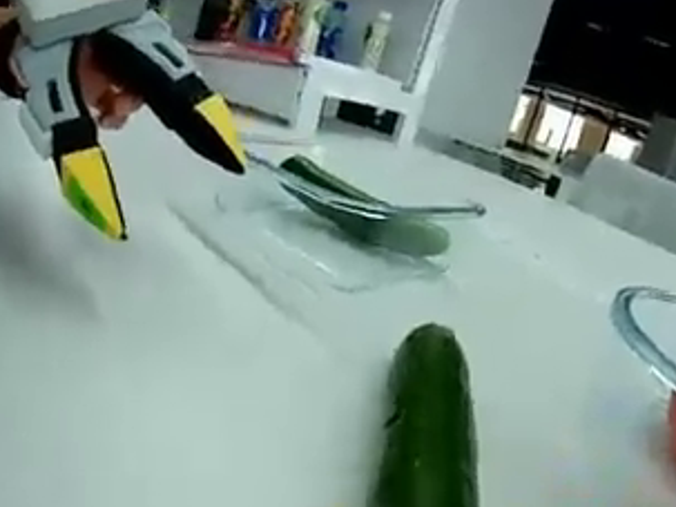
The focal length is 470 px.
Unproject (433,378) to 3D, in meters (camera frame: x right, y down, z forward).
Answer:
(0.032, 0.043, 0.155)

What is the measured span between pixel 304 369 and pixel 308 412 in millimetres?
28

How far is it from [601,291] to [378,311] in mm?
275

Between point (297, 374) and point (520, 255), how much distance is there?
331mm

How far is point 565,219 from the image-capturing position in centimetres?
76.1

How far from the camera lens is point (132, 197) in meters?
0.37

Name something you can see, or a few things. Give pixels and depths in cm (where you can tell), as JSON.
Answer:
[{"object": "cucumber", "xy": [422, 499], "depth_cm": 10.2}, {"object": "white table", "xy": [23, 432]}]

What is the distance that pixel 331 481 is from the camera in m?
0.14

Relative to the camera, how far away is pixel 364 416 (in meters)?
0.18

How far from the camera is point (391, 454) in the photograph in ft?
0.41

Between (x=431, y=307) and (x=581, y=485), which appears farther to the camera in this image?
(x=431, y=307)

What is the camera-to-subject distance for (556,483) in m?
0.15

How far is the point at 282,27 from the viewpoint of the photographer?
114.6 cm

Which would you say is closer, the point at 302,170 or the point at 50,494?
the point at 50,494

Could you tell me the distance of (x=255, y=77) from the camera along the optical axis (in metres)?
1.10

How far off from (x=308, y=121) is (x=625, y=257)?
707 millimetres

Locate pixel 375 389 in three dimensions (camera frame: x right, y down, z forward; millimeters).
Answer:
(15, 58, 196)
